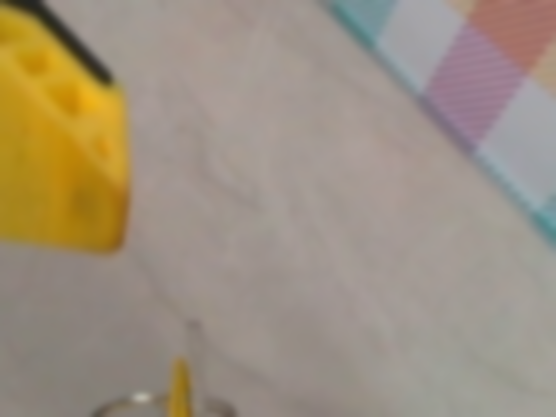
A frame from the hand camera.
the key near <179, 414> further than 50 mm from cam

Yes.

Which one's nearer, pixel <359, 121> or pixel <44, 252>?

pixel <44, 252>

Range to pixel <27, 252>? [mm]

482

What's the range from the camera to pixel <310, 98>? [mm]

711

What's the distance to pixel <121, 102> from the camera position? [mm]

158

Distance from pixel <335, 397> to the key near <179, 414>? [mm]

413

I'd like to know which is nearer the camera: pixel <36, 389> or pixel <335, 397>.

pixel <36, 389>

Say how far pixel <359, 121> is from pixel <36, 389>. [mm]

407

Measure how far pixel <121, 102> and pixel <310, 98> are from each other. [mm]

563

